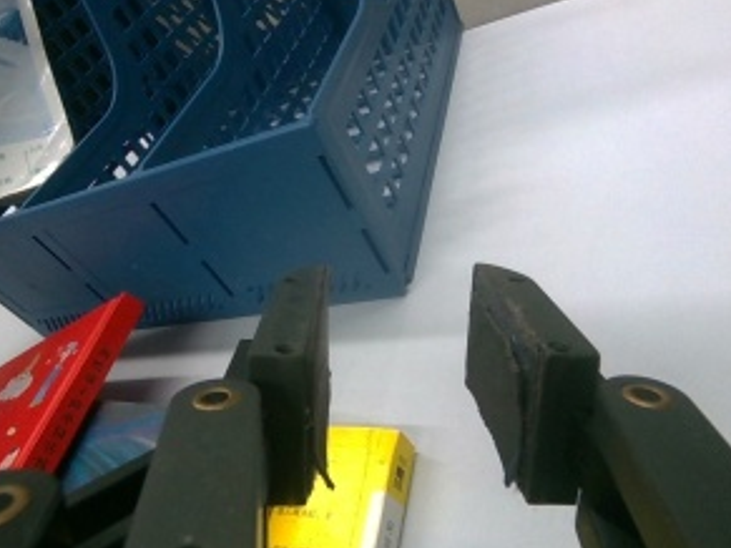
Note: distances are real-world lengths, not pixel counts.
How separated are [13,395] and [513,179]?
25.2cm

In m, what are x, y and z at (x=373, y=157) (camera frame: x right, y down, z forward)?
(0.003, -0.050, 0.235)

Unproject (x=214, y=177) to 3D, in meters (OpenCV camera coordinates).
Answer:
(-0.057, -0.037, 0.206)

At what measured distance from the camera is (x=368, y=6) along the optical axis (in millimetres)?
241

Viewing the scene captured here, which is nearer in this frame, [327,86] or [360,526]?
[360,526]

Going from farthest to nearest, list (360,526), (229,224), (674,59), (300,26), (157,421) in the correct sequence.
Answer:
(300,26) > (674,59) > (229,224) > (157,421) > (360,526)

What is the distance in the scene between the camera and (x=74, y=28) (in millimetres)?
383

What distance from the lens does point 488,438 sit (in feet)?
0.581

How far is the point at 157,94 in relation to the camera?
1.127 feet

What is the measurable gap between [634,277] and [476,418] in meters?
0.075

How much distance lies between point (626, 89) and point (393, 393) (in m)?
0.191

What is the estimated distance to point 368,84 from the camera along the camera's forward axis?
240 millimetres

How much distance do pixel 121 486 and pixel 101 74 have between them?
0.413 m

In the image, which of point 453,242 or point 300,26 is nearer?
point 453,242

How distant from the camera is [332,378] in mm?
222

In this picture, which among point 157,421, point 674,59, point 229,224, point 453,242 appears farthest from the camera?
point 674,59

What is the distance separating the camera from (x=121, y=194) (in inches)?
8.84

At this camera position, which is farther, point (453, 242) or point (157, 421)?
point (453, 242)

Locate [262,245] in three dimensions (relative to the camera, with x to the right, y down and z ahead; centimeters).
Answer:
(-4.4, -1.2, 23.0)

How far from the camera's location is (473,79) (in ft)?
1.116

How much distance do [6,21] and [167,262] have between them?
207 mm

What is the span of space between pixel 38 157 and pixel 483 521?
32.9cm

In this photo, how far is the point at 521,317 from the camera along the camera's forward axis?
8.2cm
